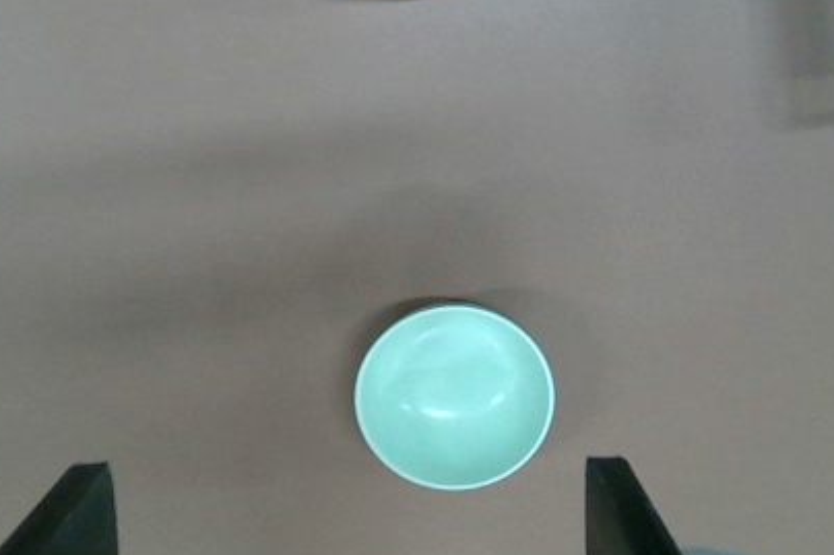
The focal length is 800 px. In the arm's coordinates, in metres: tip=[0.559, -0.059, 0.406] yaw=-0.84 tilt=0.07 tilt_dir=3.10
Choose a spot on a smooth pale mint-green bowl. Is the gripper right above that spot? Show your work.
Smooth pale mint-green bowl: at (455, 384)
Where the gripper would land: (410, 171)
Error right in the picture ≈ 0.032 m
Error up in the picture ≈ -0.159 m
Picture right, in the arm's axes = (cos(yaw), sin(yaw)) = (cos(-0.84), sin(-0.84)) = (0.667, -0.745)
Picture up, in the arm's axes = (-sin(yaw), cos(yaw)) = (0.745, 0.667)
Move = error right · picture right + error up · picture up = 0.032 · (0.667, -0.745) + (-0.159) · (0.745, 0.667) = (-0.097, -0.130) m
Target = tip + move = (0.559, -0.059) + (-0.097, -0.130) = (0.462, -0.189) m
Distance to move = √((-0.097)² + (-0.130)²) = 0.162 m
Lined up (within 0.02 m)? 0.162 ≥ 0.02, so no
